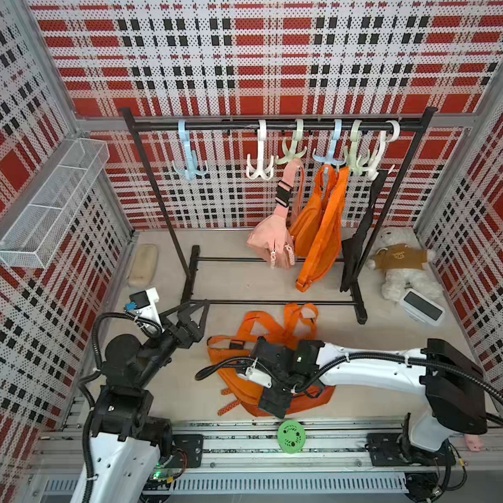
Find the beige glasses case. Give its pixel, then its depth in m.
(144, 263), 1.089 m
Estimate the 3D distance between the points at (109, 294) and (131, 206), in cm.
34.4
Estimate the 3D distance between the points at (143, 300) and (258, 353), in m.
0.251
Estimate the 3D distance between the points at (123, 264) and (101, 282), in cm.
11.3
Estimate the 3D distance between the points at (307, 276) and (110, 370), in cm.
58.6
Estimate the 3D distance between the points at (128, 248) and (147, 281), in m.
0.252
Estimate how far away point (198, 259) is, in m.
1.126
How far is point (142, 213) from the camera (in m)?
1.218
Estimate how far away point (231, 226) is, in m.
1.289
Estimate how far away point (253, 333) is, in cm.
95.0
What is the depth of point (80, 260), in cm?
96.2
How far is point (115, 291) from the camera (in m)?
1.081
